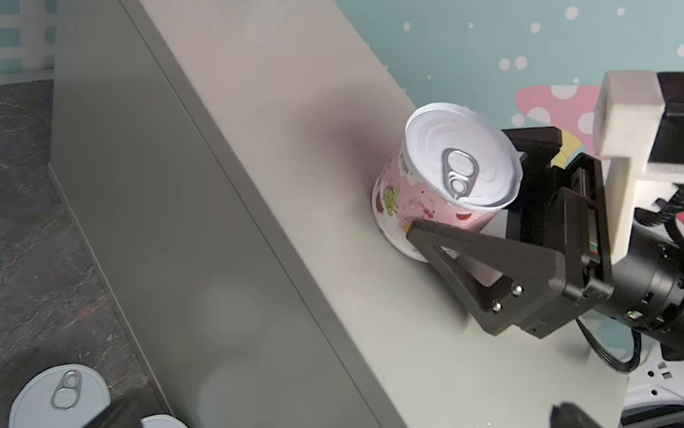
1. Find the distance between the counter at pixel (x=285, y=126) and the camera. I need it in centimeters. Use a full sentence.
Seen from the camera, the counter at pixel (x=285, y=126) lies at a depth of 27.6 centimeters.
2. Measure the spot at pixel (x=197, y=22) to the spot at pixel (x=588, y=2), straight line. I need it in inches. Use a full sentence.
The estimated distance from the spot at pixel (x=588, y=2) to the spot at pixel (x=197, y=22) is 23.4 inches.
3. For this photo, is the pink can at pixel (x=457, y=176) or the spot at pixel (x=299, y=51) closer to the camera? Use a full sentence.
Between the spot at pixel (x=299, y=51) and the pink can at pixel (x=457, y=176), the nearer to the camera turns out to be the pink can at pixel (x=457, y=176).
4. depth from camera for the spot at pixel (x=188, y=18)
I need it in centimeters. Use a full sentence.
From the viewpoint of this photo, the spot at pixel (x=188, y=18) is 28.3 centimeters away.
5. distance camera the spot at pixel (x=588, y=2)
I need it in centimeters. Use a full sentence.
From the viewpoint of this photo, the spot at pixel (x=588, y=2) is 60.4 centimeters away.
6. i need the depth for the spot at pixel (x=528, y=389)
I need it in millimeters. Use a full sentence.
The camera sees the spot at pixel (x=528, y=389) at a depth of 268 millimeters.
